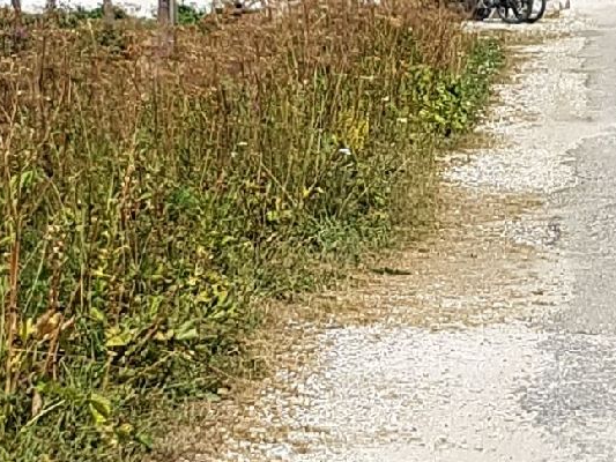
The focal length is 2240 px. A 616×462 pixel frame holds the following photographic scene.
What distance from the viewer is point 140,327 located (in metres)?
5.02

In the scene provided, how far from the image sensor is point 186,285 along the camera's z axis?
5.46m

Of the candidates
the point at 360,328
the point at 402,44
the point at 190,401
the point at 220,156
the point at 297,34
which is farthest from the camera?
the point at 402,44

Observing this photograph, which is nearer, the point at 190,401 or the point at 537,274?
the point at 190,401

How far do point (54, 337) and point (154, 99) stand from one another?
2.59m

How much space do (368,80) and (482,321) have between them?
3.15 m

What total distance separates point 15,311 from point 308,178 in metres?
2.83

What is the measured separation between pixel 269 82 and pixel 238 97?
330 millimetres

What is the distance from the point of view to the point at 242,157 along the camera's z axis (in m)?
6.95

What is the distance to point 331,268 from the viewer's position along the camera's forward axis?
6511 mm

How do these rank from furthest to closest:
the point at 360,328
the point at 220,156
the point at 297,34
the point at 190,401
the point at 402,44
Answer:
the point at 402,44, the point at 297,34, the point at 220,156, the point at 360,328, the point at 190,401

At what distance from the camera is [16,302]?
461 cm

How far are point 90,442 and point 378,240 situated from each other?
2779 mm

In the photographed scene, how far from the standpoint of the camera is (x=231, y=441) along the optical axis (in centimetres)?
458

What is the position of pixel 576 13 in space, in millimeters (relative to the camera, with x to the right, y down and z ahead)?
(3093, -2516, 25677)

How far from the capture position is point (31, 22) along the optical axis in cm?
727

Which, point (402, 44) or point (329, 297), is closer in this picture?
point (329, 297)

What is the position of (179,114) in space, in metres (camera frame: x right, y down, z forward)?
(-0.39, -0.36, 6.89)

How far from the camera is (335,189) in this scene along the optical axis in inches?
289

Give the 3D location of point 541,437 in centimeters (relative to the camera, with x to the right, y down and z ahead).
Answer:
(49, 43, 464)

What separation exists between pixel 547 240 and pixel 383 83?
2.35 meters

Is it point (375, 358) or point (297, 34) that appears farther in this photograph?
point (297, 34)

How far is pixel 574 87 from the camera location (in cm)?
1434
